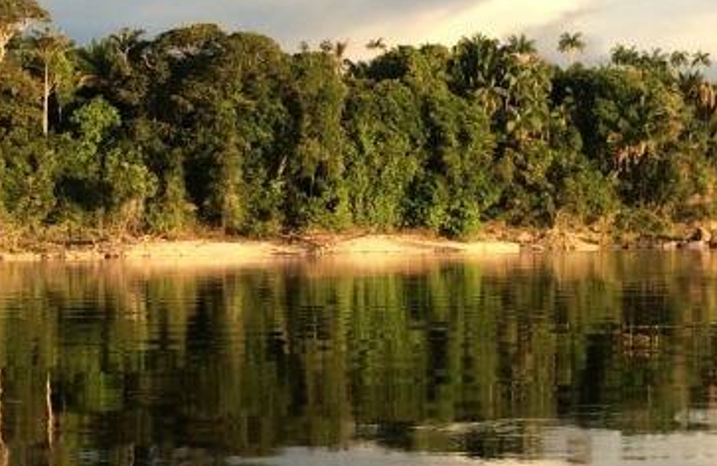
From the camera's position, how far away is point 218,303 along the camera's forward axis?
45159 millimetres

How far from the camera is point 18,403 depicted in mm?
19465

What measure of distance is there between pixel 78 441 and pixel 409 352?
12.0 m

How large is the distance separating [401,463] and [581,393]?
22.0 ft

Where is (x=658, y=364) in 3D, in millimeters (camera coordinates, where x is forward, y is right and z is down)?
(25489, 5370, 2357)

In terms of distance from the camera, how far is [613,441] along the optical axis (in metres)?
16.4

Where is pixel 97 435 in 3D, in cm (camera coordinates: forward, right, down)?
(1672, -316, 246)

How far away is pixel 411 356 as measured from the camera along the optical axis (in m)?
26.7

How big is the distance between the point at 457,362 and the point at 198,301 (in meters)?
22.2

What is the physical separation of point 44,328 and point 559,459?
2069 centimetres

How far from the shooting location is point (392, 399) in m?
20.3

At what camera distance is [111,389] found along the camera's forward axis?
69.7ft

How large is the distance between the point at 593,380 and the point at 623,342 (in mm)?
7081

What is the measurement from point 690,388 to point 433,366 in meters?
4.83

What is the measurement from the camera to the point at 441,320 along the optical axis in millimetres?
36112

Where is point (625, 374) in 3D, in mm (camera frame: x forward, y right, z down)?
(23699, 4439, 2360)

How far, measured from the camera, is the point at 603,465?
14.8 meters

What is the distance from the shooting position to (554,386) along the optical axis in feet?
72.2
